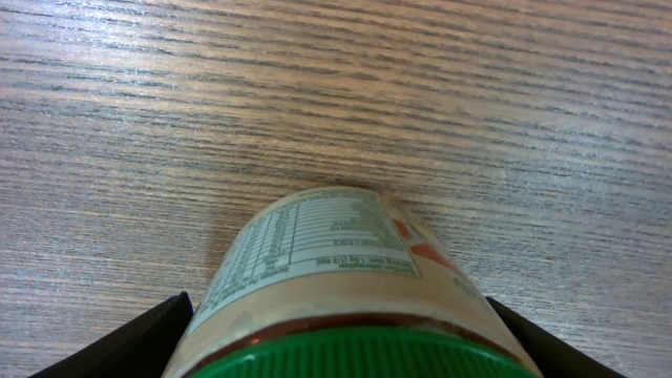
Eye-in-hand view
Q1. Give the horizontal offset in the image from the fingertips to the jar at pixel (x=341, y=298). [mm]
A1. 2 mm right

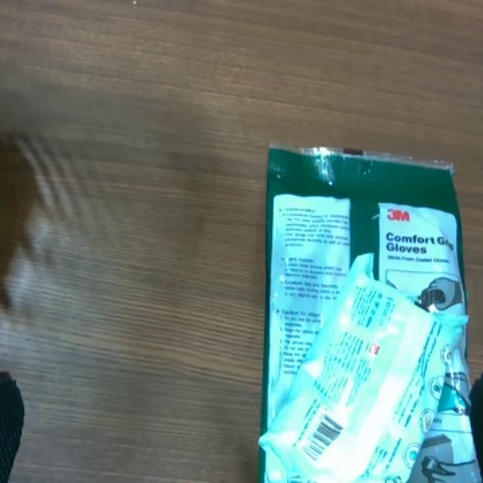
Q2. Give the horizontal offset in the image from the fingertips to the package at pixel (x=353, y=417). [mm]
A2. 55 mm right

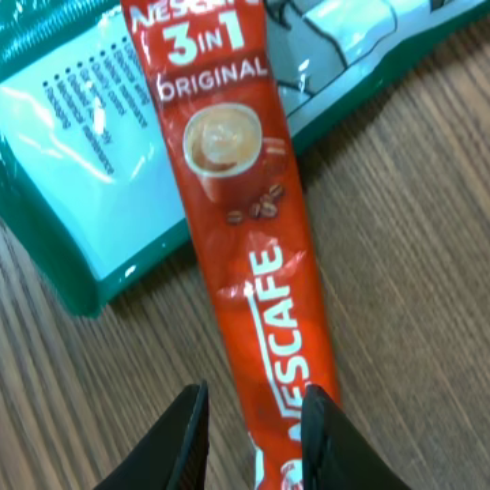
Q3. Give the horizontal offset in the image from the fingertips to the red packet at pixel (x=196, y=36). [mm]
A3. 13 mm left

